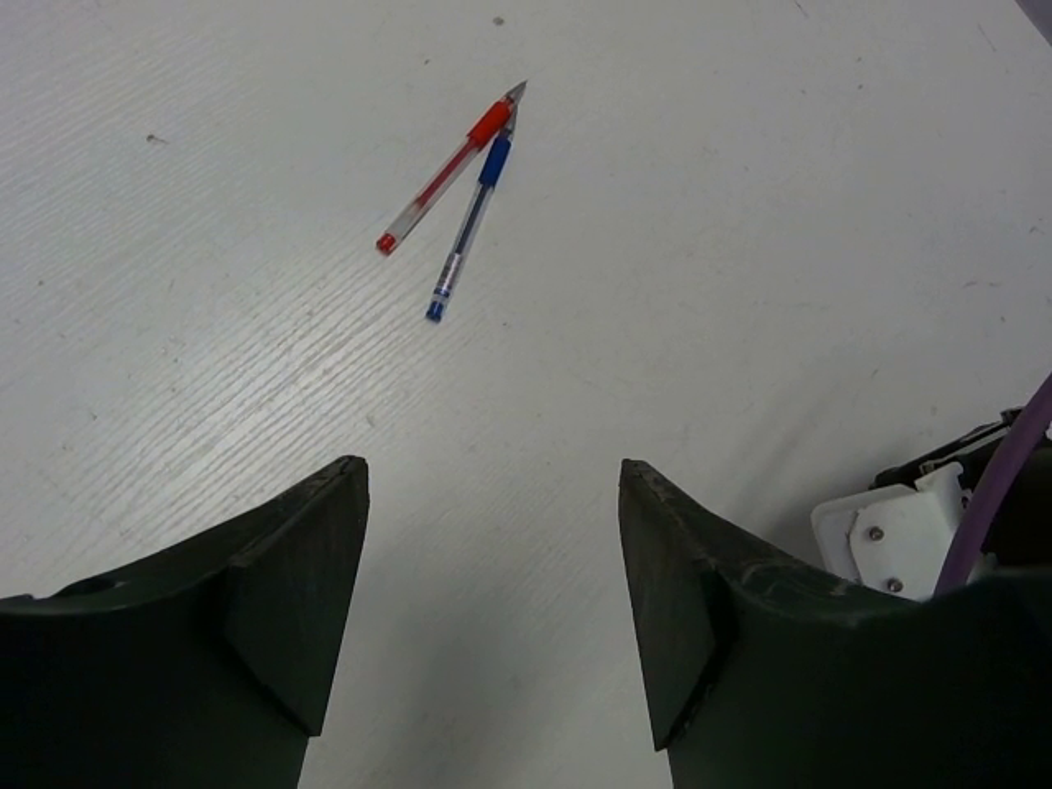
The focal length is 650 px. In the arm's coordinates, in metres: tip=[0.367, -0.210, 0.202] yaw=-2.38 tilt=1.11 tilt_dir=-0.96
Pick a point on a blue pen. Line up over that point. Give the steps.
Blue pen: pixel (502, 143)
Where the gripper would land: (399, 505)
Offset right in the picture ≈ 0.048 m
Offset up in the picture ≈ 0.203 m
Picture right, in the arm's axes = (cos(yaw), sin(yaw)) = (cos(-2.38), sin(-2.38)) = (-0.724, -0.690)
Picture up, in the arm's axes = (-sin(yaw), cos(yaw)) = (0.690, -0.724)
Move = offset right × picture right + offset up × picture up = 0.048 × (-0.724, -0.690) + 0.203 × (0.690, -0.724) = (0.105, -0.180) m
Goal = tip + move = (0.367, -0.210) + (0.105, -0.180) = (0.472, -0.390) m
Distance to move = √(0.105² + (-0.180)²) = 0.208 m
Lined up to begin with (within 0.02 m)? 0.208 ≥ 0.02, so no
